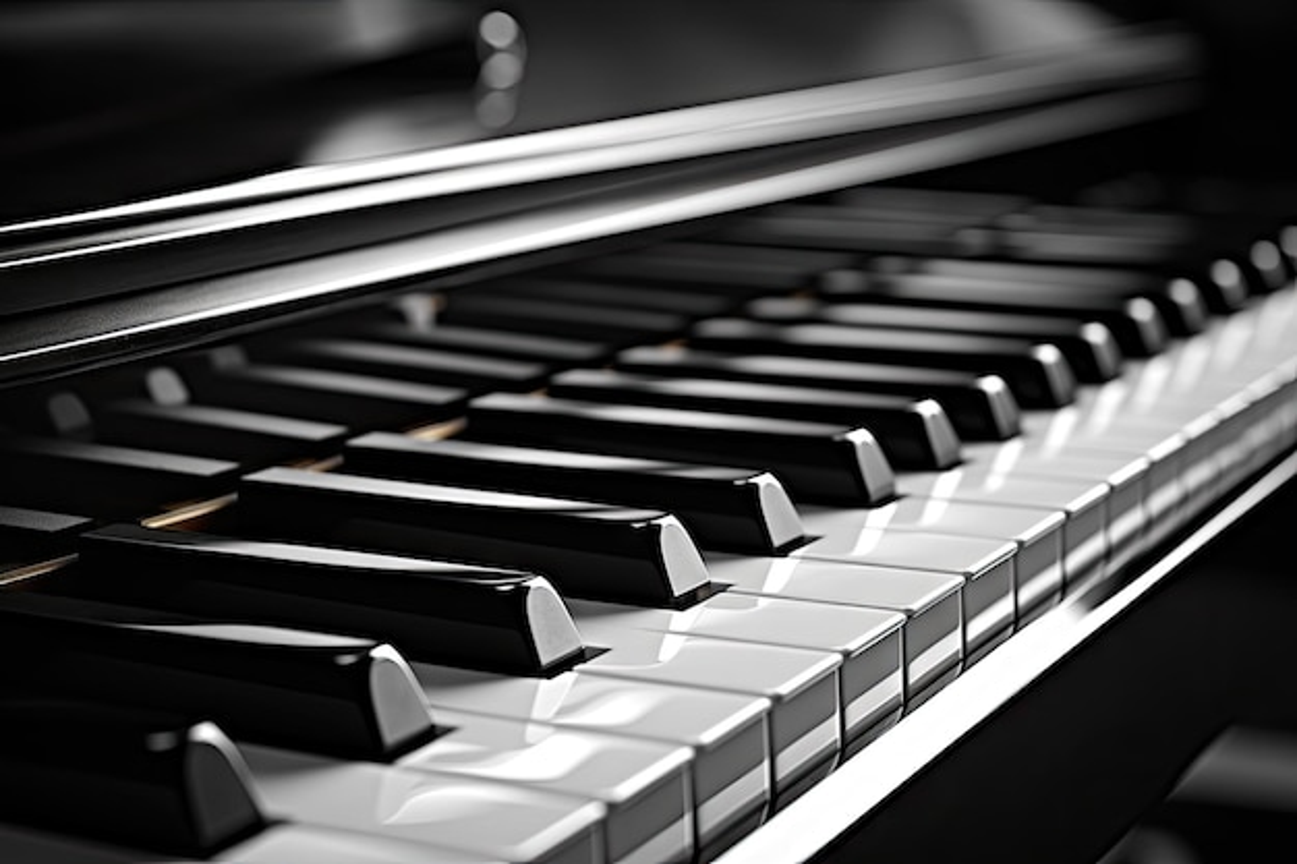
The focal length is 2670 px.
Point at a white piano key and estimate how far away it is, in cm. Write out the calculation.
Location: (639, 717)
Edge pixels: (415, 664), (767, 771)
Apparent size = sqrt((767 - 415)^2 + (771 - 664)^2) = 368 px
Real size ≈ 5.0 cm
Depth = focal length * real size / apparent size = 2670 * 5.0 / 368 = 36.3 cm
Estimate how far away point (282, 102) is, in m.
0.481
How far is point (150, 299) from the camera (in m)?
0.393
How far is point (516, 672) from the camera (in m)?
0.374
